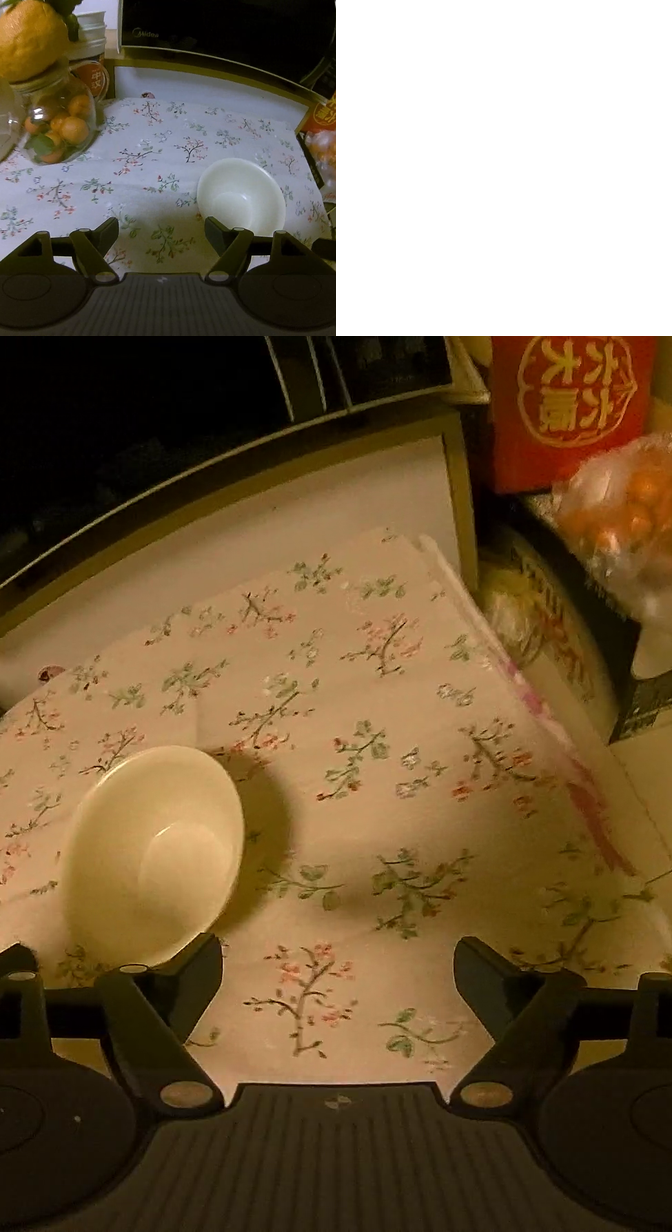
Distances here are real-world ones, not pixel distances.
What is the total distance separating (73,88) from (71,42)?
65 mm

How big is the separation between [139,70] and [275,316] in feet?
1.246

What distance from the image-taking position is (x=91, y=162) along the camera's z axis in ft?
0.801

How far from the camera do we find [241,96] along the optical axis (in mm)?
364

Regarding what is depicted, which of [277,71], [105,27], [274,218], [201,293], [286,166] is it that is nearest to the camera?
[201,293]

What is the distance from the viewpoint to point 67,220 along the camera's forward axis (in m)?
0.193

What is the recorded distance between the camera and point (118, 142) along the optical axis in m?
0.275

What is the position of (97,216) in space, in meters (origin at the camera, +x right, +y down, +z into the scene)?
(-0.081, 0.055, 0.204)

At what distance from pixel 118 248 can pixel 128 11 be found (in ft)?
1.011

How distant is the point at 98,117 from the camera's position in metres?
0.296

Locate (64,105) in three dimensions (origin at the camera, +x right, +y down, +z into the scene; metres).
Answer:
(-0.137, -0.086, 0.222)

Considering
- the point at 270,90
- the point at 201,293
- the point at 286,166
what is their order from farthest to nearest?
the point at 270,90
the point at 286,166
the point at 201,293

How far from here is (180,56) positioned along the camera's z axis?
0.330 meters

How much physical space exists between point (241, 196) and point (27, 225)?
0.279 m

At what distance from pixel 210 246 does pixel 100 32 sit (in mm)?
336

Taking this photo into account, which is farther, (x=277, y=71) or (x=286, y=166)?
(x=286, y=166)

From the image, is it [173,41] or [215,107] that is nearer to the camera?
[173,41]

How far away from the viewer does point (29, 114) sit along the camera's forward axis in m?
0.199

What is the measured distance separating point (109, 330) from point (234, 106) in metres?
0.417

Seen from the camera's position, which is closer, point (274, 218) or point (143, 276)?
point (143, 276)

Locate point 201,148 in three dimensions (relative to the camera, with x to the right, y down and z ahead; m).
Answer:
(0.052, -0.030, 0.295)

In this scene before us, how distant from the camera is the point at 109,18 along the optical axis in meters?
0.395

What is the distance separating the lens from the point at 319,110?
1.542 ft
